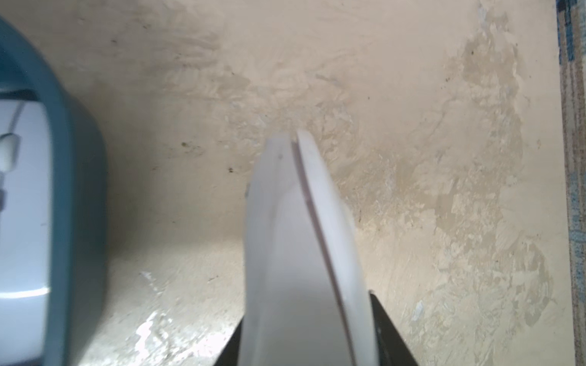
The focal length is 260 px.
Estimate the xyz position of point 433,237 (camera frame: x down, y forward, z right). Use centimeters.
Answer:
(4.2, 20.8, 11.8)

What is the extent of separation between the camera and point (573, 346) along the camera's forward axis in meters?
0.26

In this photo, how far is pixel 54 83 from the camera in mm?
87

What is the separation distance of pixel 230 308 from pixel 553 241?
0.33 meters

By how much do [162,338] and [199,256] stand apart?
0.04 m

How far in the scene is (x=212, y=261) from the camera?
163 millimetres

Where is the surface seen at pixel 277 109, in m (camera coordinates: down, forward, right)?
(-0.047, 0.171, -0.010)

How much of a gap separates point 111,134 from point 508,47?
1.118 feet

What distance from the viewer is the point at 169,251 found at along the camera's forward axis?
15.7cm

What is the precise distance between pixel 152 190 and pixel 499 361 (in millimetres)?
319

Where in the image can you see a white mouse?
(299,233)

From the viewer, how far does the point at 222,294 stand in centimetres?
16.5

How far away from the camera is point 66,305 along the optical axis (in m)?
0.09

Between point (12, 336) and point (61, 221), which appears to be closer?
point (61, 221)

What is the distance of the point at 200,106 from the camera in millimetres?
159

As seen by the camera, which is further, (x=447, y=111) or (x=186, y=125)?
(x=447, y=111)

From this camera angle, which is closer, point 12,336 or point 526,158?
point 12,336

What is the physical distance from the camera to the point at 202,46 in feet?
0.52
